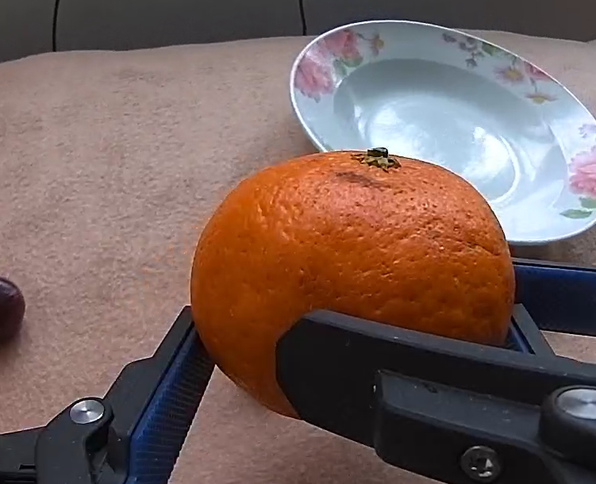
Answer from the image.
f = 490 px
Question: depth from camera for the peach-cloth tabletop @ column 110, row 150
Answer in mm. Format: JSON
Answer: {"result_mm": 225}

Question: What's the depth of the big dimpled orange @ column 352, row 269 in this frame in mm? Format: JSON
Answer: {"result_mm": 82}

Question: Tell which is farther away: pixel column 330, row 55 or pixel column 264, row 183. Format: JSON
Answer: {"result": "pixel column 330, row 55"}

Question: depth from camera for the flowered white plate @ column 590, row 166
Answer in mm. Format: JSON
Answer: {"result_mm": 224}

